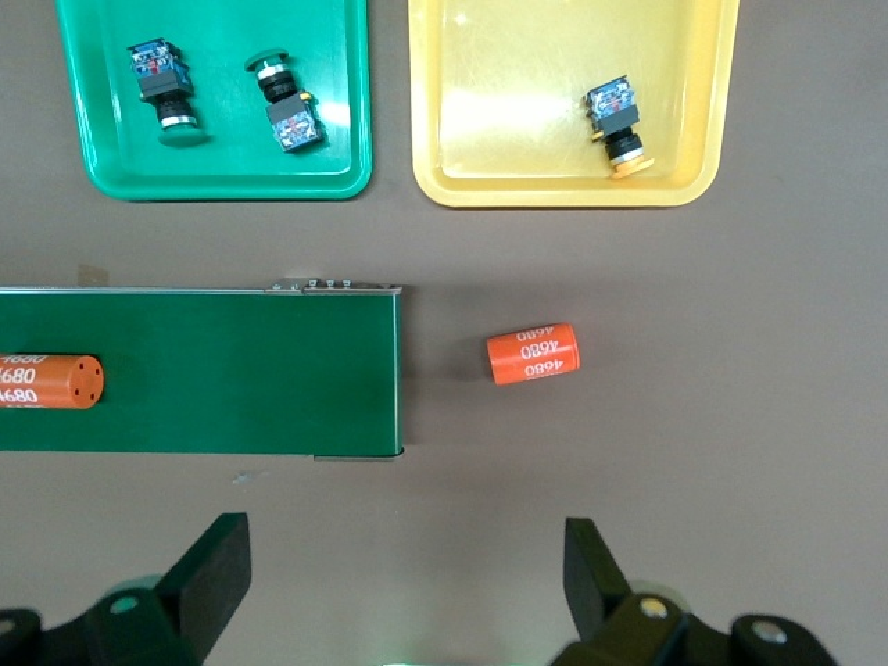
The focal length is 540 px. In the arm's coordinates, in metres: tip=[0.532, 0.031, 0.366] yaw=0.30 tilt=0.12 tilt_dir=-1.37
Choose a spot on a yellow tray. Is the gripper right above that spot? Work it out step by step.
Yellow tray: at (504, 70)
Spot straight below the gripper: (437, 306)
Gap right in the image ~ 0.061 m
Gap up in the image ~ 0.211 m
Image right, in the arm's axes = (cos(yaw), sin(yaw)) = (cos(0.30), sin(0.30)) = (0.955, 0.296)
Image up, in the arm's axes = (-sin(yaw), cos(yaw)) = (-0.296, 0.955)
Move = gap right * image right + gap up * image up = 0.061 * (0.955, 0.296) + 0.211 * (-0.296, 0.955) = (-0.004, 0.220) m
Goal = tip + move = (0.532, 0.031) + (-0.004, 0.220) = (0.528, 0.251) m
Length of the move = sqrt((-0.004)**2 + 0.220**2) = 0.220 m
Lined up (within 0.02 m)? 0.220 >= 0.02, so no
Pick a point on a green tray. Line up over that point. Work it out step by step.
Green tray: at (242, 163)
Spot straight below the gripper: (437, 306)
Gap right in the image ~ -0.177 m
Gap up in the image ~ 0.136 m
Image right, in the arm's axes = (cos(yaw), sin(yaw)) = (cos(0.30), sin(0.30)) = (0.955, 0.296)
Image up, in the arm's axes = (-sin(yaw), cos(yaw)) = (-0.296, 0.955)
Move = gap right * image right + gap up * image up = -0.177 * (0.955, 0.296) + 0.136 * (-0.296, 0.955) = (-0.209, 0.077) m
Goal = tip + move = (0.532, 0.031) + (-0.209, 0.077) = (0.323, 0.108) m
Length of the move = sqrt((-0.209)**2 + 0.077**2) = 0.223 m
Lined up before moving (within 0.02 m)? 0.223 >= 0.02, so no
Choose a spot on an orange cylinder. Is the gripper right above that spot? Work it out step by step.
Orange cylinder: at (35, 380)
Spot straight below the gripper: (437, 306)
Gap right in the image ~ -0.332 m
Gap up in the image ~ -0.042 m
Image right, in the arm's axes = (cos(yaw), sin(yaw)) = (cos(0.30), sin(0.30)) = (0.955, 0.296)
Image up, in the arm's axes = (-sin(yaw), cos(yaw)) = (-0.296, 0.955)
Move = gap right * image right + gap up * image up = -0.332 * (0.955, 0.296) + (-0.042) * (-0.296, 0.955) = (-0.305, -0.138) m
Goal = tip + move = (0.532, 0.031) + (-0.305, -0.138) = (0.227, -0.107) m
Length of the move = sqrt((-0.305)**2 + (-0.138)**2) = 0.335 m
Lined up (within 0.02 m)? 0.335 >= 0.02, so no
